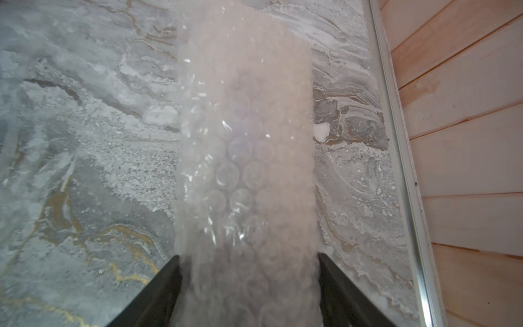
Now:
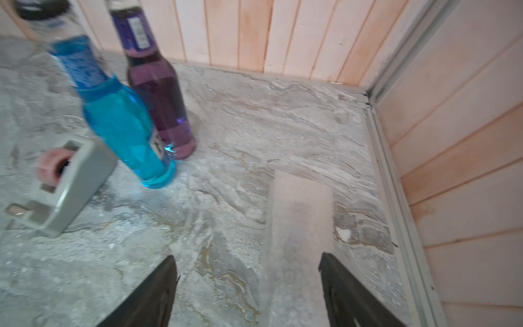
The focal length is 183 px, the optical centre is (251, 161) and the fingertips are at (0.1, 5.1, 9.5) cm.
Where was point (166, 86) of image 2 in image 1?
out of view
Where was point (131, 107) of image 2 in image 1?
out of view
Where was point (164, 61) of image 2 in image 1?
out of view
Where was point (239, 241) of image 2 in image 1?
[134, 169]
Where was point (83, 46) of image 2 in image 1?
out of view
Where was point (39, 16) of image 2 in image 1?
out of view
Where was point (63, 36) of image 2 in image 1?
out of view
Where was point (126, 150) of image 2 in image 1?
out of view
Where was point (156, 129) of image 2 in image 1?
out of view
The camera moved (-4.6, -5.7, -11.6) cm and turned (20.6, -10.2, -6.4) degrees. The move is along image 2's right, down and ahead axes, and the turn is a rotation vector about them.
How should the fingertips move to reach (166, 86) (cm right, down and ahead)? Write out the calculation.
Match in image 1: out of view, so can't triangulate
Depth by eye ~ 20.4 cm
Right of the camera ~ -9.4 cm
Down from the camera ~ -7.7 cm
Offset = (right, down, depth) - fingertips = (-9.4, -7.7, 20.4) - (0.1, 5.1, 9.5) = (-9.5, -12.8, 10.9) cm
Would the fingertips close on that exact spot? no
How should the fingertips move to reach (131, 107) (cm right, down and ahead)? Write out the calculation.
Match in image 1: out of view, so can't triangulate
Depth by eye ~ 17.5 cm
Right of the camera ~ -11.4 cm
Down from the camera ~ -4.8 cm
Offset = (right, down, depth) - fingertips = (-11.4, -4.8, 17.5) - (0.1, 5.1, 9.5) = (-11.5, -9.9, 8.0) cm
Would the fingertips close on that exact spot? no
